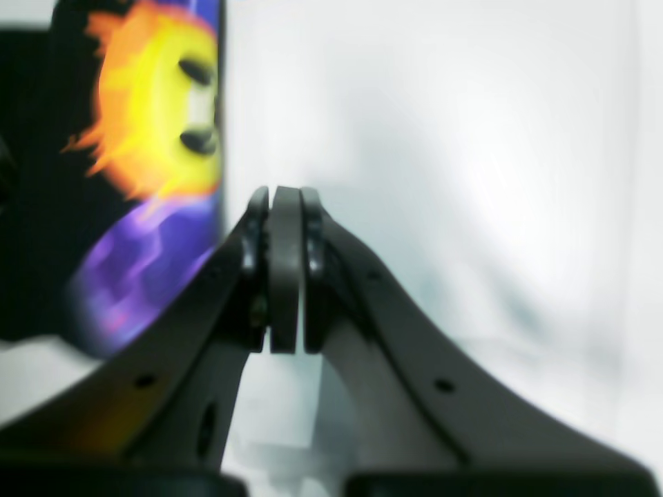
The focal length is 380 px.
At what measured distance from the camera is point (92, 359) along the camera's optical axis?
0.681 feet

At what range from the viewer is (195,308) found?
0.236ft

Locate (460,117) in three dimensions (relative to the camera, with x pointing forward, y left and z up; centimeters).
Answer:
(15.2, -4.9, 5.1)

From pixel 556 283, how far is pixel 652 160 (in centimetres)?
4.9

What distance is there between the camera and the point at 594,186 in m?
0.140

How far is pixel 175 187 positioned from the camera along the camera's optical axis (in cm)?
18.1

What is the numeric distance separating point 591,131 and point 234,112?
146mm

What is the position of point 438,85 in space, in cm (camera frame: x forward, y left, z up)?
(15.5, -4.2, 6.4)

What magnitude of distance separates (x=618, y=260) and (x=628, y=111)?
0.165 feet

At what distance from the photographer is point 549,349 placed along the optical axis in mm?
144

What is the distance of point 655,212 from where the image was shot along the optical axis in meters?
0.135

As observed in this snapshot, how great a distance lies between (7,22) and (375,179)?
0.287 metres

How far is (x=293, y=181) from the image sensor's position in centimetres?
17.4

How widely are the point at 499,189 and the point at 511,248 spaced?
0.074ft

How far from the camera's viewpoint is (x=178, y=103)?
0.181 m

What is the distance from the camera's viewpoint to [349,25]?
0.165 meters

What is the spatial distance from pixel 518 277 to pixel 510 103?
0.064 meters

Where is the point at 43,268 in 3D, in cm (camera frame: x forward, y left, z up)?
(21.9, 18.1, -1.3)
